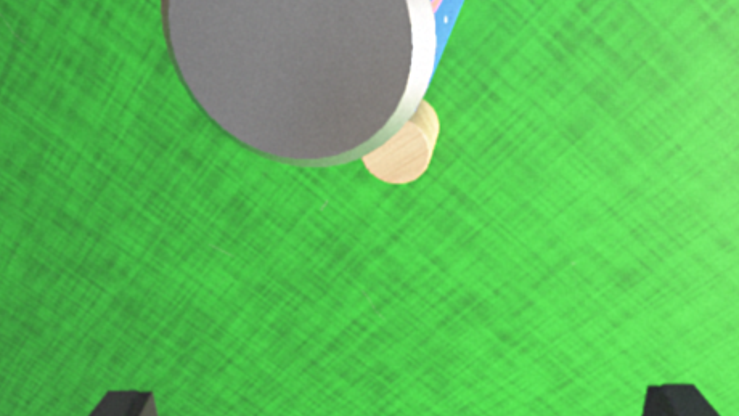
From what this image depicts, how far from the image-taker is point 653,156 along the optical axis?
268 mm

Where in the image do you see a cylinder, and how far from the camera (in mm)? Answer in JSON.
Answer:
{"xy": [405, 148], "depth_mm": 258}

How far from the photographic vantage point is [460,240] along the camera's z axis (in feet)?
1.004

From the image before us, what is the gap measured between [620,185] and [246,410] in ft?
0.840

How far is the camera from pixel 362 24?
144 mm

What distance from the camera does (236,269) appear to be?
342 millimetres

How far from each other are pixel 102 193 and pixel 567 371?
0.847 feet

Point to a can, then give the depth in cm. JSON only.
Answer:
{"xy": [309, 44], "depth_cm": 14.9}

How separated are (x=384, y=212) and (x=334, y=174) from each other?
0.098 feet

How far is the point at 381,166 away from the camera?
0.866ft

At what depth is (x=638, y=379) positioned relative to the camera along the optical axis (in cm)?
32.3

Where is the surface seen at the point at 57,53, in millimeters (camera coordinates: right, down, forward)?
(-144, -71, 304)

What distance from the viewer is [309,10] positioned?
0.145 m

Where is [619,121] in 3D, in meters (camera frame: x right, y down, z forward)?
(0.102, -0.035, 0.264)

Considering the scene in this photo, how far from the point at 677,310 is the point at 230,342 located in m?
0.237

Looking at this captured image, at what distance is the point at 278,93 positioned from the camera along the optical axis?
6.16 inches
